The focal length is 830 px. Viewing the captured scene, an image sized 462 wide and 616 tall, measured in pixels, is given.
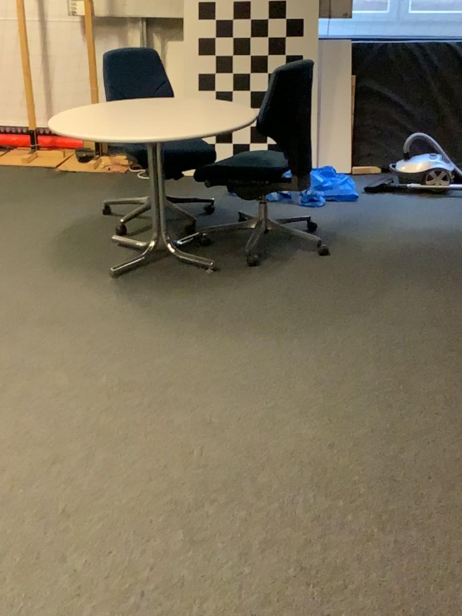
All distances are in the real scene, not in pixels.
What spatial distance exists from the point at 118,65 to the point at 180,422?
8.48 feet

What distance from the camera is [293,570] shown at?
215 cm

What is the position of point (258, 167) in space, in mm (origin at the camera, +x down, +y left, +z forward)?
(-731, -142, 4243)

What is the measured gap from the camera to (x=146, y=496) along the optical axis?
2.42m

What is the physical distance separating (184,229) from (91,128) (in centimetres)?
96

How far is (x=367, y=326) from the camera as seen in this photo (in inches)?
135

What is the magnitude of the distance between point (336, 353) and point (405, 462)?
726 mm

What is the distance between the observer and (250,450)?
2.64m

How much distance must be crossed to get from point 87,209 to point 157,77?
88 cm

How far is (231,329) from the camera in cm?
340

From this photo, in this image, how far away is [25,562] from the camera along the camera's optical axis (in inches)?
85.5

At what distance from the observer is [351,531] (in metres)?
2.28

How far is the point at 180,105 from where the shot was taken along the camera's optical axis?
158 inches

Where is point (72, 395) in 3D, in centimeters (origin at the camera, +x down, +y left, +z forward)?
(31, 56, 294)

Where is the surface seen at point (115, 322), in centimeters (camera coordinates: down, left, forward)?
(6, 49, 348)

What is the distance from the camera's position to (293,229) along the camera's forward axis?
4.53 metres
